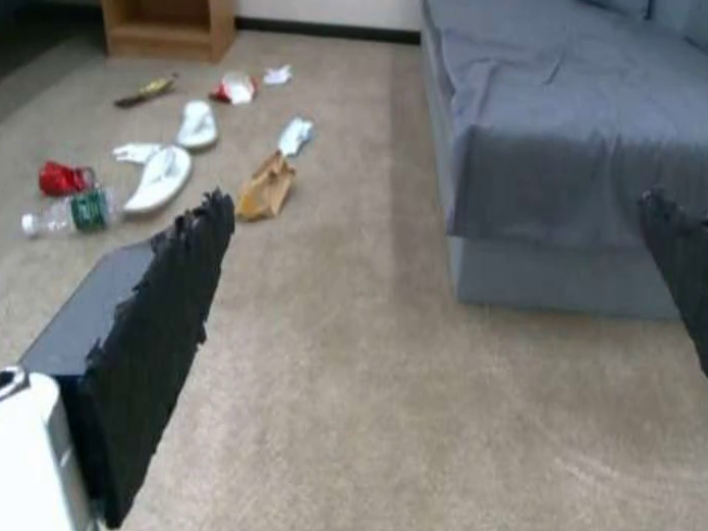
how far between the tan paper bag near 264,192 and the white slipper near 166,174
25.9 cm
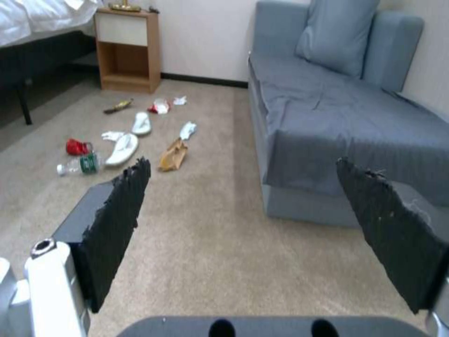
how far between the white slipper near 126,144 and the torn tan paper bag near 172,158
27.2 cm
